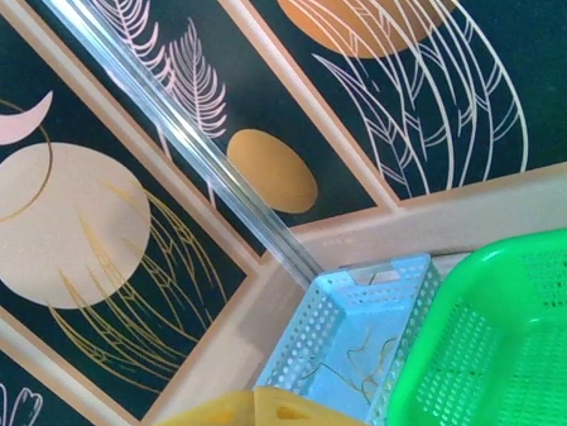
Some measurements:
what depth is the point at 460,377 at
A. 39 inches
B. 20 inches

B

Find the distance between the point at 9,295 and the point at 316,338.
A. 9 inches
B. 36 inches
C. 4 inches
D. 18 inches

D

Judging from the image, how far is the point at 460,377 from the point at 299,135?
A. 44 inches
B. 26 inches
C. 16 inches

C

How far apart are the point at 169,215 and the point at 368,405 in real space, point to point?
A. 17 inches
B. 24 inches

A

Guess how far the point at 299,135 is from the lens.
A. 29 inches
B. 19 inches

A

